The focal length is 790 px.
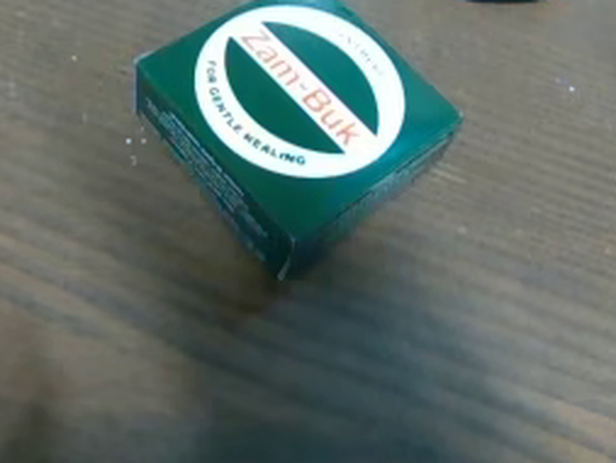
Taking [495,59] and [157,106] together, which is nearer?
[157,106]

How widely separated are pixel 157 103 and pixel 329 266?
0.063 meters

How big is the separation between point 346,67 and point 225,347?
0.081 meters

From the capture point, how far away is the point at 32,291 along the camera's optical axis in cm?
19.4

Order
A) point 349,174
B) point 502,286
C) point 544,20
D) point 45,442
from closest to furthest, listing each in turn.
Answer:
1. point 45,442
2. point 349,174
3. point 502,286
4. point 544,20

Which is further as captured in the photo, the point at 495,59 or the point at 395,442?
the point at 495,59

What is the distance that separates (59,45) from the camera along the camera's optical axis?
229 mm

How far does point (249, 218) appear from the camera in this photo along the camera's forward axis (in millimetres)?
200

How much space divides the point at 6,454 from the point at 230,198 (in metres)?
0.081

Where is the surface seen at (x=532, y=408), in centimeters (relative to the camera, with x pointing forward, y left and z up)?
(21.1, -5.6, -4.4)

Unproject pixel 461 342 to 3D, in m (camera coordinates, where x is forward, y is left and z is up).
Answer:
(0.214, -0.039, -0.029)

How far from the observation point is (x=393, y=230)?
8.87 inches

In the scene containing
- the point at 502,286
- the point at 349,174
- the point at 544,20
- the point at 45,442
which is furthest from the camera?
the point at 544,20

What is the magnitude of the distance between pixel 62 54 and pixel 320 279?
101 millimetres

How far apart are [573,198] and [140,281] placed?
0.130 meters

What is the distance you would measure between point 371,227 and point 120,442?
0.089 metres

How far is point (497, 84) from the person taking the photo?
258 millimetres

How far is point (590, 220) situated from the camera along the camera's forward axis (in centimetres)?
24.1

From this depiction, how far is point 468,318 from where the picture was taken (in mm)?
218

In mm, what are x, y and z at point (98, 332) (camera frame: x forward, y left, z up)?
(194, 52, -25)

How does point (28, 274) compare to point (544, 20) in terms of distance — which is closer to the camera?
point (28, 274)

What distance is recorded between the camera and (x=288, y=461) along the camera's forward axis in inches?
7.51

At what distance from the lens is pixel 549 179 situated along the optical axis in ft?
0.804
